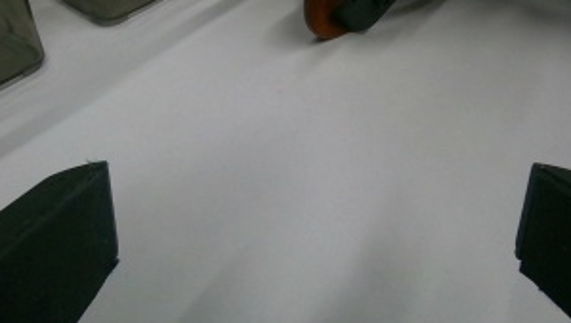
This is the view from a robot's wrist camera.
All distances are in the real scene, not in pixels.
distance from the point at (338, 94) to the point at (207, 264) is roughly 104 millimeters
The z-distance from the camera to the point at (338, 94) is 199 millimeters.
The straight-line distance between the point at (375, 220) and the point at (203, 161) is 70 millimeters.
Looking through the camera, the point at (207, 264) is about 137 millimeters away.
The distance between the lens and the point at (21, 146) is 153 millimeters.
